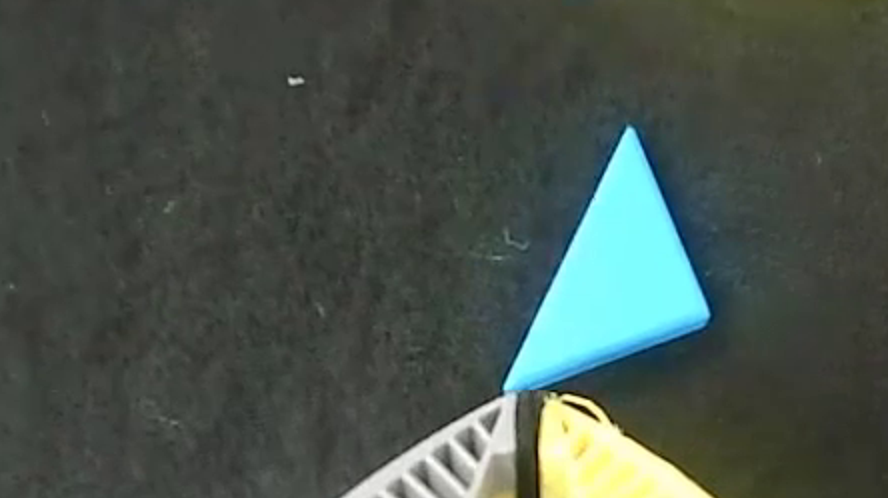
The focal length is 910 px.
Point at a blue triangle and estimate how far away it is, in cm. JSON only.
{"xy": [615, 283], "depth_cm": 14.0}
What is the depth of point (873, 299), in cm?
14.4
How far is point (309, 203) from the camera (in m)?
0.154
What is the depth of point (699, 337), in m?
0.145
